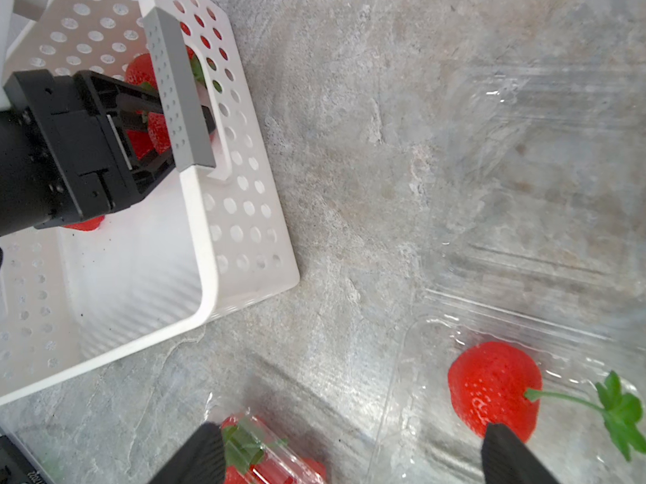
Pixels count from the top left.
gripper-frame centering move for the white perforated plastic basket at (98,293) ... 24.0 centimetres left and 11.4 centimetres down
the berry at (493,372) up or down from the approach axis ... down
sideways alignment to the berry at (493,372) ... 5.8 centimetres right
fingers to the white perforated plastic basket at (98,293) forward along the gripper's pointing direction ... 21.9 centimetres
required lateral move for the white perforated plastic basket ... left
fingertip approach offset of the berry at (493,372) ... 6.0 centimetres
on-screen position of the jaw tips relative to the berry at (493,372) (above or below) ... below
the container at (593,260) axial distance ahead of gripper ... 8.6 centimetres
